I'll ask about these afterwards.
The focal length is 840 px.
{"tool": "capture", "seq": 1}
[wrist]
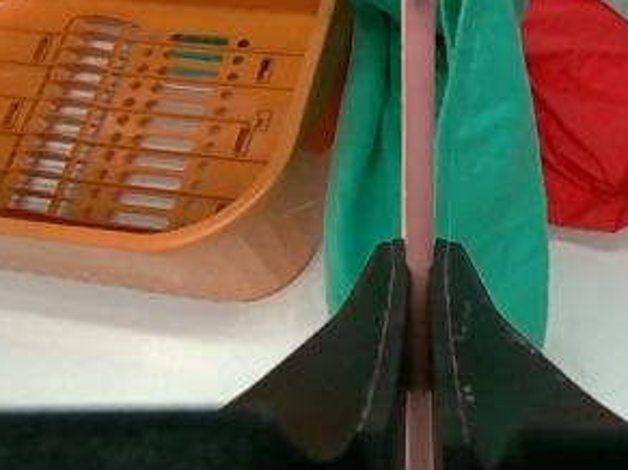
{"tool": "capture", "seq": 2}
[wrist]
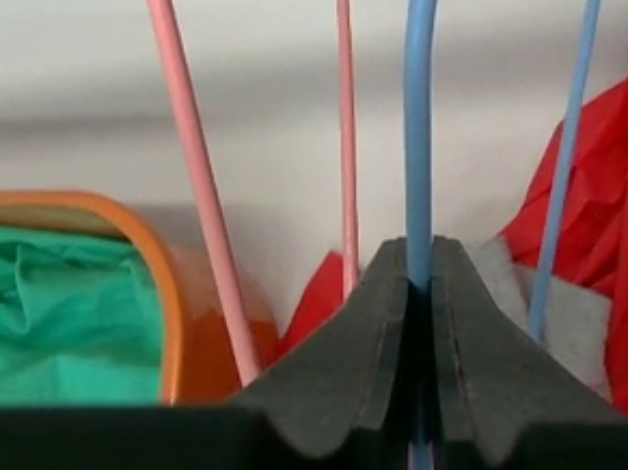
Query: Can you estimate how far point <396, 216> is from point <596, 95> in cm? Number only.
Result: 15
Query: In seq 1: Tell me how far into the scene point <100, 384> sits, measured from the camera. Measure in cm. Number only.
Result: 61
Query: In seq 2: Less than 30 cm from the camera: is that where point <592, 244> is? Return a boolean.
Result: false
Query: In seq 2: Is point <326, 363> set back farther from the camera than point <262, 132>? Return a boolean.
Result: false
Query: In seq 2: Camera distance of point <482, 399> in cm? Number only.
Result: 8
